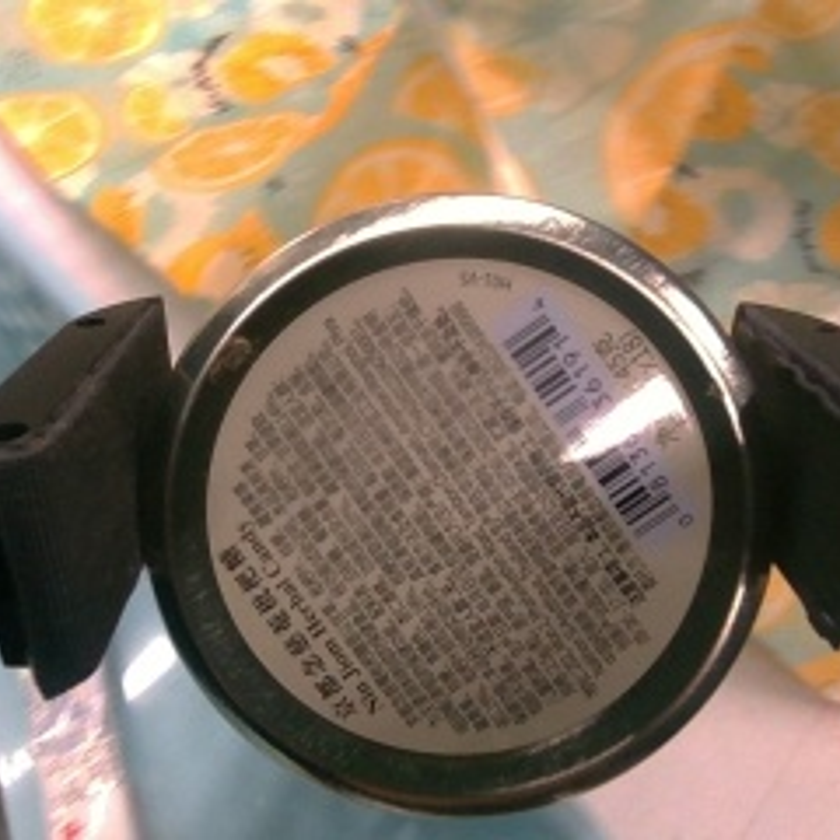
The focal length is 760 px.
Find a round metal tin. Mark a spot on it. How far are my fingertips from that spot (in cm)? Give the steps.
Where the fingertips would meet: pixel (428, 387), depth ≈ 10.8 cm
Round metal tin: pixel (460, 575), depth ≈ 7.4 cm
Ahead = object depth - fingertip depth = 7.4 - 10.8 = -3.4 cm
Right of the fingertips ≈ 0.2 cm
Down from the fingertips ≈ 2.0 cm
Total distance = √(ahead² + right² + down²) = √((-3.4)² + 0.2² + 2.0²) = 3.9 cm
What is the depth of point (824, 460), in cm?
7.3
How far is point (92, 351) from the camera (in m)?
0.078
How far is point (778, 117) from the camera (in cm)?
32.1
